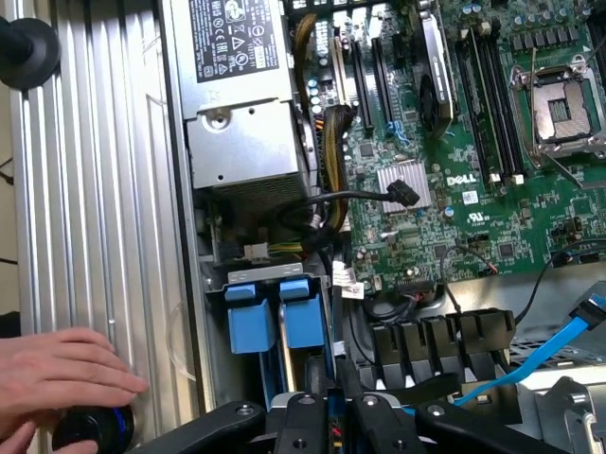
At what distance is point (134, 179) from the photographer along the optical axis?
0.403 m

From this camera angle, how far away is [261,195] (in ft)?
0.837

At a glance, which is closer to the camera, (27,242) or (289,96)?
(289,96)

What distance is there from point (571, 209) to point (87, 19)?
54.9 centimetres

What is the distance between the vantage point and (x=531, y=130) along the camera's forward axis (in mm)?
337

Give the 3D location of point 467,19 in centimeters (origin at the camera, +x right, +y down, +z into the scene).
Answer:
(16.1, -20.7, 36.0)

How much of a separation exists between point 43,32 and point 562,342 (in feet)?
1.871

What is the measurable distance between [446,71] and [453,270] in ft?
0.559

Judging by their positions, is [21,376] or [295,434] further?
[21,376]

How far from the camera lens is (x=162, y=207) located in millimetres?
397

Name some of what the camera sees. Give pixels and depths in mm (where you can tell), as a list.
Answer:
- power supply (247, 142): 217 mm
- blue cable (559, 344)

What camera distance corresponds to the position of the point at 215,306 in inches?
8.62

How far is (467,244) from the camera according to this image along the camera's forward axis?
0.341 m

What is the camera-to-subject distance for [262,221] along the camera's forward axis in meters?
0.349

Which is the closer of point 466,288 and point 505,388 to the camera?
point 505,388

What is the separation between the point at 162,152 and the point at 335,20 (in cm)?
22.8

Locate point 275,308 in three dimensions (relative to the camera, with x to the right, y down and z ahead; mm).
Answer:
(-17, 47, 227)

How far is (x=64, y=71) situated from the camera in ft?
1.383
